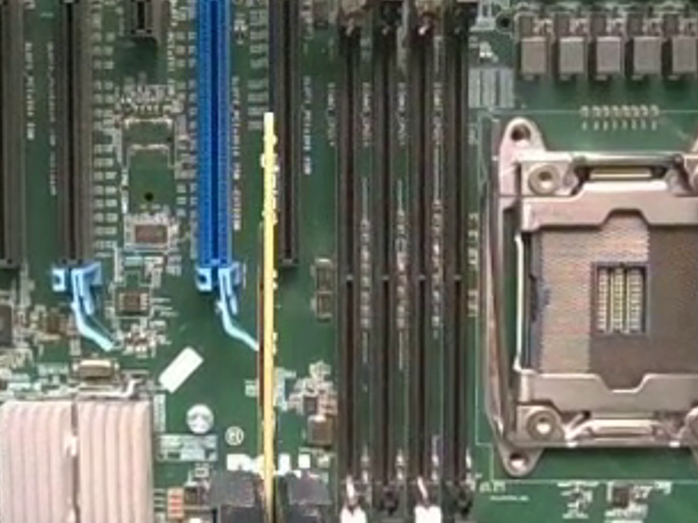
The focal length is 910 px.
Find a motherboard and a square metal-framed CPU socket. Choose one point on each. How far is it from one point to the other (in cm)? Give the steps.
Motherboard: pixel (565, 354), depth ≈ 25.8 cm
Square metal-framed CPU socket: pixel (623, 352), depth ≈ 25.8 cm
Difference in the image plane ≈ 1.6 cm
Depth difference = 25.8 − 25.8 = 0.0 cm
Straight-line distance = √(difference in the image plane² + depth difference²) = √(1.6² + 0.0²) = 1.6 cm
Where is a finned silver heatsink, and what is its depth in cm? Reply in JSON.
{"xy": [76, 457], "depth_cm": 26.2}
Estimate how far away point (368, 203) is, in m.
0.261
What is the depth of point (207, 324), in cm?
26.6
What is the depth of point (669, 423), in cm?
25.7
